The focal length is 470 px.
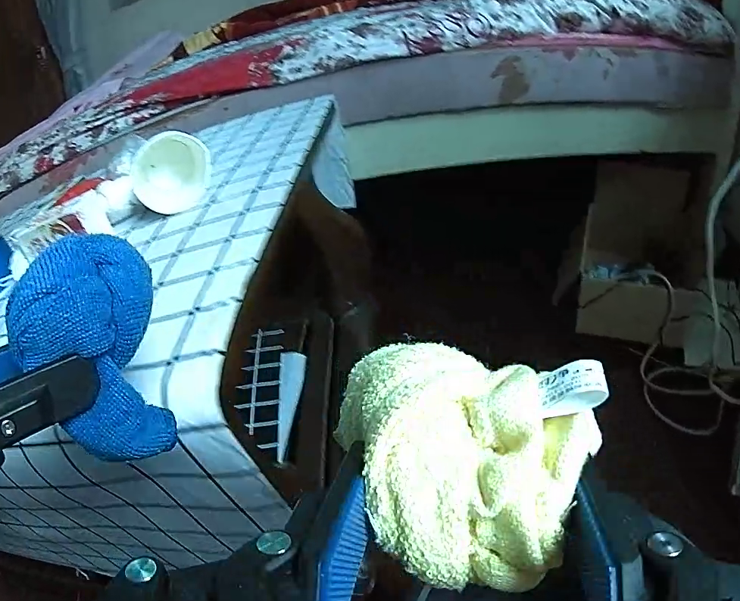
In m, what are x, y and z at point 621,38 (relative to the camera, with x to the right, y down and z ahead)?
(0.381, -0.442, 0.592)

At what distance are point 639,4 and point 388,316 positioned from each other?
735mm

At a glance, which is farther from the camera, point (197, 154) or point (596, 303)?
point (596, 303)

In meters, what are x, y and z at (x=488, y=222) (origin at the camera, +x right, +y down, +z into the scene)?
(0.283, -0.192, 1.090)

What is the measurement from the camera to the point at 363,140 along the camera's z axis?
727mm

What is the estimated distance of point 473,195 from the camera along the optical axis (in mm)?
1140

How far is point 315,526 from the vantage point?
82mm

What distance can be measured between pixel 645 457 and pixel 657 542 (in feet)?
1.98

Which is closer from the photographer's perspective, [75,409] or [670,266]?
[75,409]

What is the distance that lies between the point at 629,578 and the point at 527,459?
0.04 meters

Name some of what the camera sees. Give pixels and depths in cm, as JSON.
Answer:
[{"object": "yellow cloth", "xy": [469, 473], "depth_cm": 9.3}]

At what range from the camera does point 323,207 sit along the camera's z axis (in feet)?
2.20

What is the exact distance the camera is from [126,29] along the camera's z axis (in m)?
1.79

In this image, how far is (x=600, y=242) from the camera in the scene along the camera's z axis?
2.836 feet

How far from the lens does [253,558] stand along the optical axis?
0.239ft

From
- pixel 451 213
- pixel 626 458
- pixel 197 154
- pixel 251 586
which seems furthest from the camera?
pixel 451 213

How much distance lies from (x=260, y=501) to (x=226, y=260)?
0.482 feet

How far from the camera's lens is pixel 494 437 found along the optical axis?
0.10m
